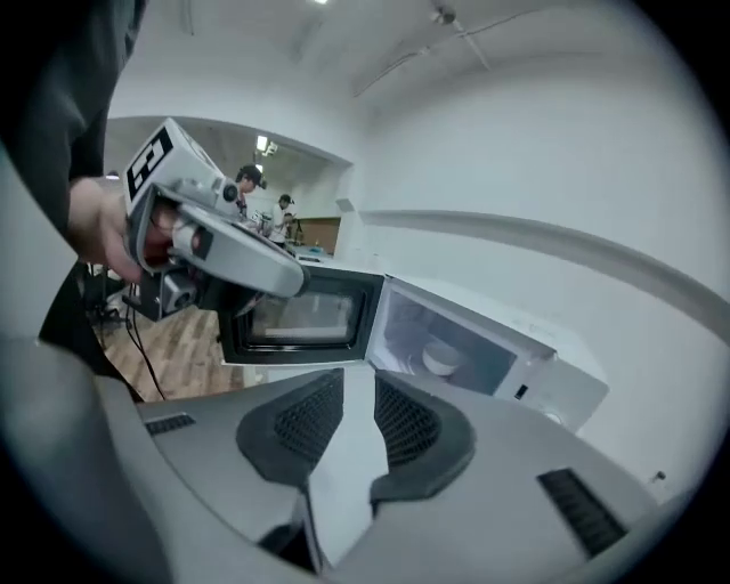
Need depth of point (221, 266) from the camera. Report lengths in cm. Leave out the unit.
9.1
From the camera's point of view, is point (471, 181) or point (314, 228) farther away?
point (314, 228)
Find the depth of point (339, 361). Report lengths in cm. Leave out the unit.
42.5
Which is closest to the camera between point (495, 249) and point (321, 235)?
point (495, 249)
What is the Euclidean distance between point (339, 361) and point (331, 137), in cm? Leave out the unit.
254.8
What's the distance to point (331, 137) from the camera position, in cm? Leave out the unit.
177.8
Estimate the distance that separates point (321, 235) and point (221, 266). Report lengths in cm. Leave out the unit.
388.3
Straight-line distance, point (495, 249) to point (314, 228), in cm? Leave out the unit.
383.8
